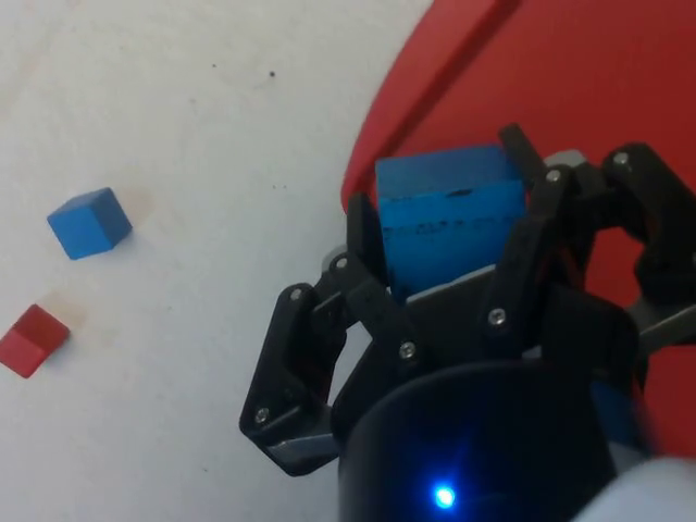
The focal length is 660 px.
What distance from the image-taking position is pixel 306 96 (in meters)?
0.36

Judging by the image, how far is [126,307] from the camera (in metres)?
0.43

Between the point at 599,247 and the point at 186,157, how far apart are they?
243 millimetres

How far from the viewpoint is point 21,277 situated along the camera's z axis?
42.6 centimetres

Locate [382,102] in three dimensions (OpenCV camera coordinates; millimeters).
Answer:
(16, -85, 331)

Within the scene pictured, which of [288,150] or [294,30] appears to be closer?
[294,30]

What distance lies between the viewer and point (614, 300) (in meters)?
0.40

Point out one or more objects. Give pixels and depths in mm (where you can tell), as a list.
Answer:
- large blue block (448,218)
- blue cube (88,222): 371 mm

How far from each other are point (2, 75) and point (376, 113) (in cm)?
20.9

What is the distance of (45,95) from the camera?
37.0cm

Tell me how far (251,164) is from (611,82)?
19.7 cm

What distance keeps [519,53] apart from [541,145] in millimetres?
50

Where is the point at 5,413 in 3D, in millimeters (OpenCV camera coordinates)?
(-248, 102, 480)

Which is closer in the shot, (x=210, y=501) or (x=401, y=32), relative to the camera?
(x=401, y=32)

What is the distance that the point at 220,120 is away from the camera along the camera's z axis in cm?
36.9

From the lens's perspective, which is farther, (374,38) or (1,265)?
(1,265)

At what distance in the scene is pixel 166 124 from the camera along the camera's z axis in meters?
0.37

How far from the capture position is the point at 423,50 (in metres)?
0.32
